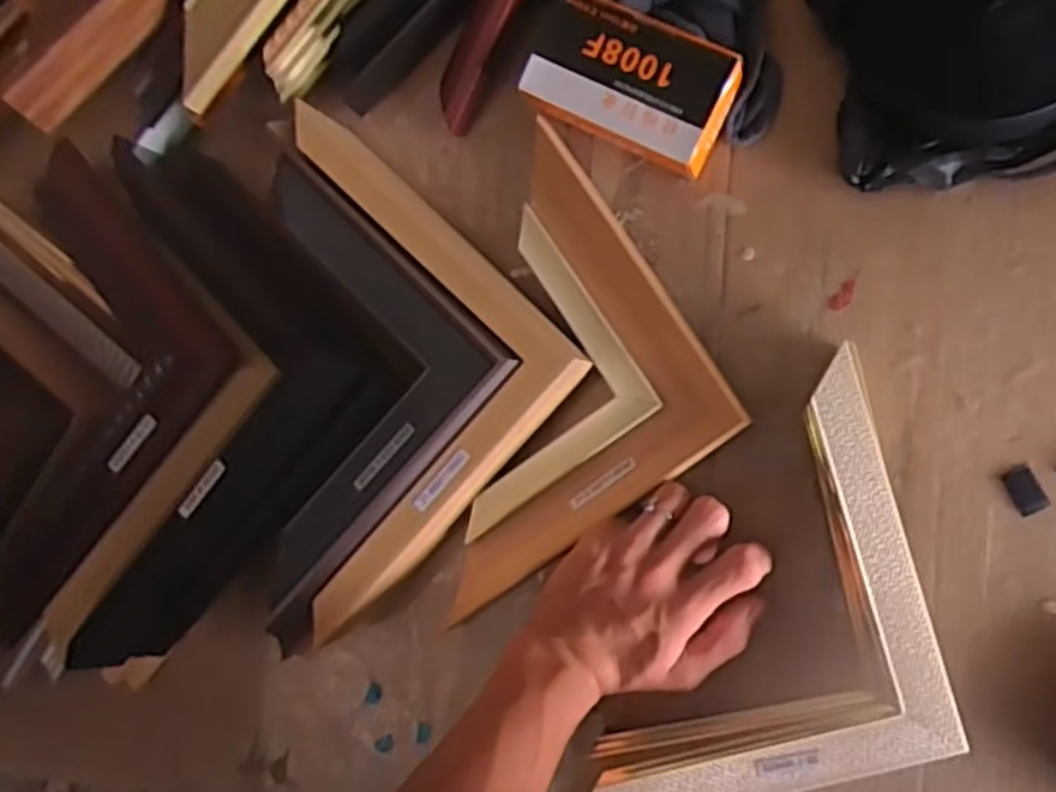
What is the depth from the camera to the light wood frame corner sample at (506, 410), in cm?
44.0
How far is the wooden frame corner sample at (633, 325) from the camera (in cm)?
46.0
